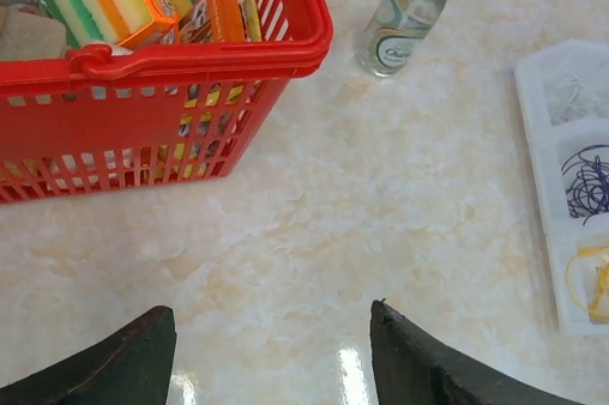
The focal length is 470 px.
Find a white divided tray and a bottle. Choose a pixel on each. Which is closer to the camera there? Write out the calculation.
White divided tray: at (582, 88), depth ≈ 62.1 cm
Bottle: at (409, 10), depth ≈ 49.6 cm
Compare the depths: 49.6 < 62.1
Answer: bottle
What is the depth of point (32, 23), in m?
0.353
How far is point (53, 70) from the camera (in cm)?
25.3
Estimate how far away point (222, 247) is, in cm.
49.2
